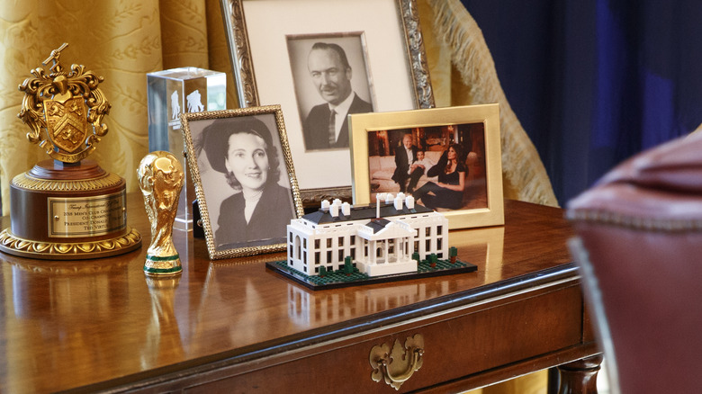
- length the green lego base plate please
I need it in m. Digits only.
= 0.24
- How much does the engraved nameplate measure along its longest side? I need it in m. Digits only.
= 0.09
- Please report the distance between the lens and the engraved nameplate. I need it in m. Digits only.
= 1.48
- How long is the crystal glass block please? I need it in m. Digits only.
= 0.21
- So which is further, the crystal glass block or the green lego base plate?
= crystal glass block
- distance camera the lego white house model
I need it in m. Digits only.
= 1.42
